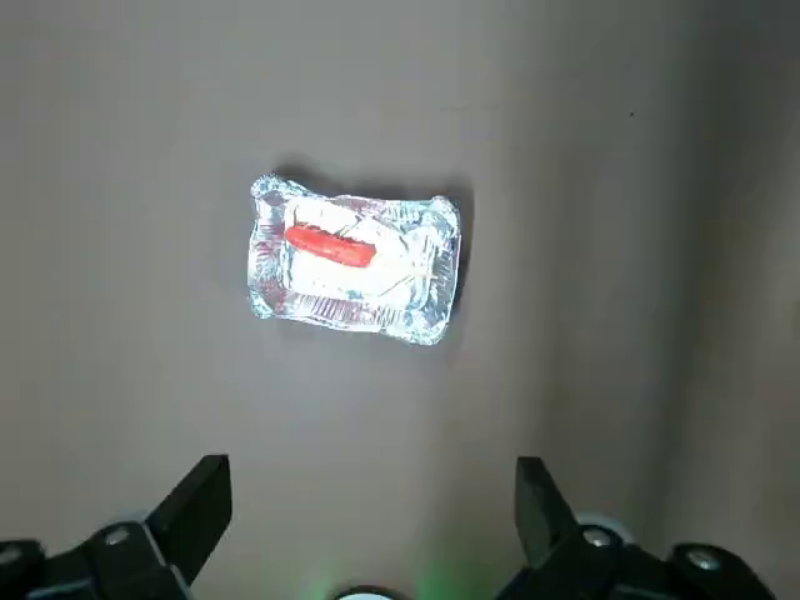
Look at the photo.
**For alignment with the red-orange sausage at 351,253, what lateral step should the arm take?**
left 2.1 inches

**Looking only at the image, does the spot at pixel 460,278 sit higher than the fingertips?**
yes

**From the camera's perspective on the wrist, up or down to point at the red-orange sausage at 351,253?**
up

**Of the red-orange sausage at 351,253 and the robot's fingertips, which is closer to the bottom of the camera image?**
the robot's fingertips

